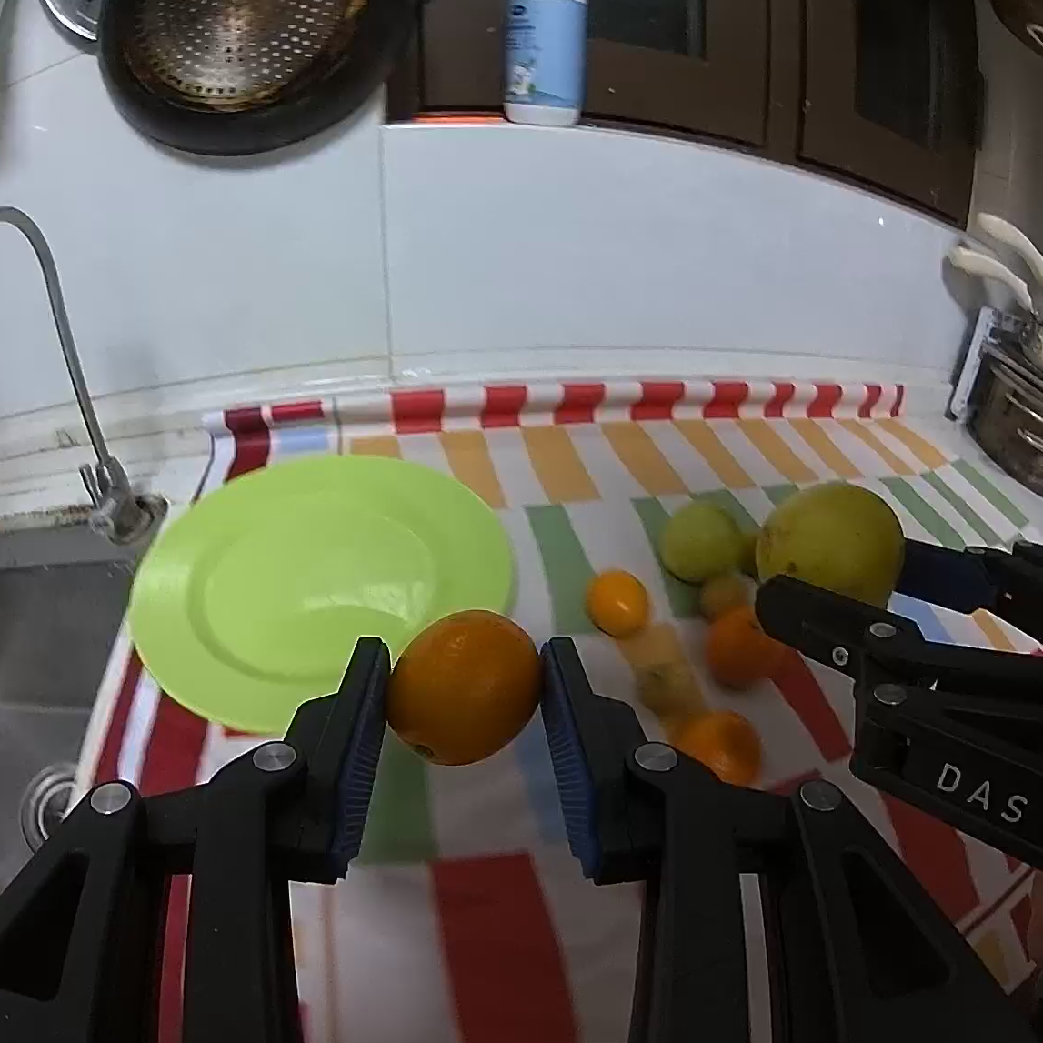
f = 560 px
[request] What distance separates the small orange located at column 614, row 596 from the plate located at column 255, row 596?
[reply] Approx. 19.9cm
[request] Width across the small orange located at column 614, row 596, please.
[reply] Approx. 3.6cm
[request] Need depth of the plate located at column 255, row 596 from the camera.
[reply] Approx. 30.3cm
